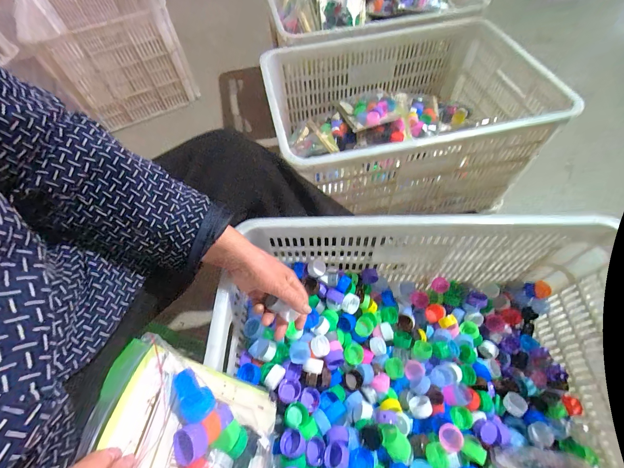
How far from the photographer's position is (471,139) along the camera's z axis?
1.887ft

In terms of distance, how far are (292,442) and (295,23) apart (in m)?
1.002

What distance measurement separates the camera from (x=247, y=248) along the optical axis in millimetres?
377

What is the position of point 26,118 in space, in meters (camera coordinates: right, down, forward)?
(-0.234, -0.095, 0.242)

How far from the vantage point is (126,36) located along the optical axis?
2.942 feet

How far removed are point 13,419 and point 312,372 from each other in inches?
14.50

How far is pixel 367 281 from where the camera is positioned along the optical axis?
23.02 inches

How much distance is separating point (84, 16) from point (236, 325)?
1.427 metres

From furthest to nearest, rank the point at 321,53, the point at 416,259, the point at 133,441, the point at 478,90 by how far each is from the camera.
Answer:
the point at 478,90, the point at 321,53, the point at 416,259, the point at 133,441

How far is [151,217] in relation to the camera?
0.323 m

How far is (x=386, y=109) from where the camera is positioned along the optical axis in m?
0.751

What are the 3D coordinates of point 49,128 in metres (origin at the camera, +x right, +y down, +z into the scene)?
(-0.233, -0.093, 0.262)

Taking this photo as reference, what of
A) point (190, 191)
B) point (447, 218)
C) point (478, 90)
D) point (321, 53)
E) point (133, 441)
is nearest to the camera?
point (133, 441)

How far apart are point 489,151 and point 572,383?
0.455 metres

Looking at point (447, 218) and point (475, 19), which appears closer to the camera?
point (447, 218)

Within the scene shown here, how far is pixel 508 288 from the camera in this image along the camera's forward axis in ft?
2.026

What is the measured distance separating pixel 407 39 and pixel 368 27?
104mm

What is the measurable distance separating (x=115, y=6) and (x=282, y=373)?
1.498 meters

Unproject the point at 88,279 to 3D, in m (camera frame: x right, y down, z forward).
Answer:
(-0.239, 0.049, 0.316)

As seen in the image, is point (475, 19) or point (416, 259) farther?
point (475, 19)

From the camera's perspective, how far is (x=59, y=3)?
1.106 metres

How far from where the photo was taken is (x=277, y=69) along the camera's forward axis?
0.759 m

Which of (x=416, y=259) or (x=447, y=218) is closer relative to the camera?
(x=447, y=218)
